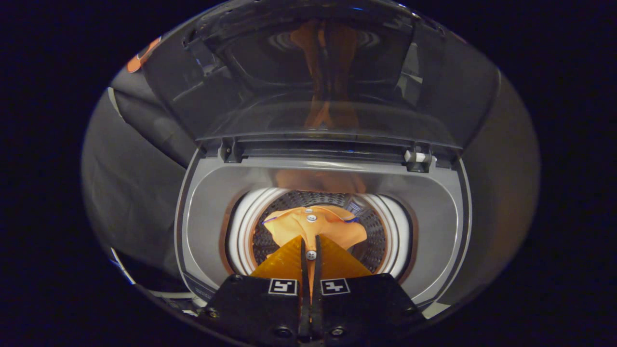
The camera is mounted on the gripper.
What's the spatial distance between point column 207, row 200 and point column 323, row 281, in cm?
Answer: about 19.0 cm
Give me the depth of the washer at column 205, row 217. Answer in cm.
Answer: about 16.8 cm
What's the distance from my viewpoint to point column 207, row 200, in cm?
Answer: about 17.7 cm
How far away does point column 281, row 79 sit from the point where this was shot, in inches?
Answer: about 3.9 in
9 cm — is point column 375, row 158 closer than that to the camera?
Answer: no
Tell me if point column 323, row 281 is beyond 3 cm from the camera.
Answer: yes
